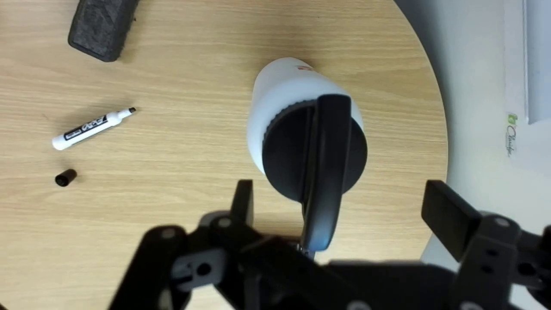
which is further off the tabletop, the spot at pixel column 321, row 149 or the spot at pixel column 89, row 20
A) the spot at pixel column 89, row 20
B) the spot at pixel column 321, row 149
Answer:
B
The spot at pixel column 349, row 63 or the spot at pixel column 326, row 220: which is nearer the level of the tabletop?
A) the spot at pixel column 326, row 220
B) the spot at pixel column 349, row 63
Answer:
B
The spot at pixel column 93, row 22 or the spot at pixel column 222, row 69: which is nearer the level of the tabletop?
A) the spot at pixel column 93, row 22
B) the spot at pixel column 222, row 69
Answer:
B
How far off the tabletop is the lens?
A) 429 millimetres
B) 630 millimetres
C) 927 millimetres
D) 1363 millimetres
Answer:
A
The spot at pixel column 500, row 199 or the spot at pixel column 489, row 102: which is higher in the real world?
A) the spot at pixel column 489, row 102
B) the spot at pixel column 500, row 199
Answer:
B
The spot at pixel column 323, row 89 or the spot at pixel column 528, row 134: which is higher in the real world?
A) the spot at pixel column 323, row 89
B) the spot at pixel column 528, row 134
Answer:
A
